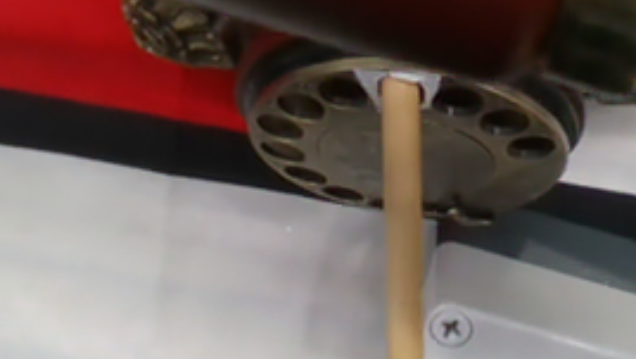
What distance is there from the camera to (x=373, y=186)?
0.291m

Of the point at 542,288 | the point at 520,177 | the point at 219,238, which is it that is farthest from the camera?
the point at 219,238

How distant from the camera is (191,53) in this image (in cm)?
32.0

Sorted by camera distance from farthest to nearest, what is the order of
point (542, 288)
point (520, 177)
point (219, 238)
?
point (219, 238)
point (542, 288)
point (520, 177)

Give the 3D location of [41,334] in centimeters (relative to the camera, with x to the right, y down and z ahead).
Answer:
(-10.1, 5.6, 41.4)

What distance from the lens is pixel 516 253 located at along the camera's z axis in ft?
1.093

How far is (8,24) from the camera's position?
1.209ft

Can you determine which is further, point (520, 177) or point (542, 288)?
point (542, 288)

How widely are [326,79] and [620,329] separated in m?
0.120

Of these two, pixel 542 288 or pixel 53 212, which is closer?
pixel 542 288

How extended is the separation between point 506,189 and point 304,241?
4.52 inches

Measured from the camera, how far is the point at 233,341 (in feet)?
1.324

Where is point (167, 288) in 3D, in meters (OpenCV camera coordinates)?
(-0.054, 0.039, 0.399)

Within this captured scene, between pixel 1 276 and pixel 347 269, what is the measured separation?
12.6 cm

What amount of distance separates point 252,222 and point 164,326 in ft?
0.180

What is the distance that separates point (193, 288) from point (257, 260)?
0.027 meters

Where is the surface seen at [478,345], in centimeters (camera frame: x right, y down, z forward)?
(4.4, 4.6, 29.7)

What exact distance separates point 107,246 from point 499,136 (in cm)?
18.6

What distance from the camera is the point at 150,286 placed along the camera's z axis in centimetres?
40.0

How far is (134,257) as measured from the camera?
39.6cm

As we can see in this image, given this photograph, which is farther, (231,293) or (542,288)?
(231,293)

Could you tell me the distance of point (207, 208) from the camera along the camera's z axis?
38.4cm

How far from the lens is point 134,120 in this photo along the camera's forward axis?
37.6cm
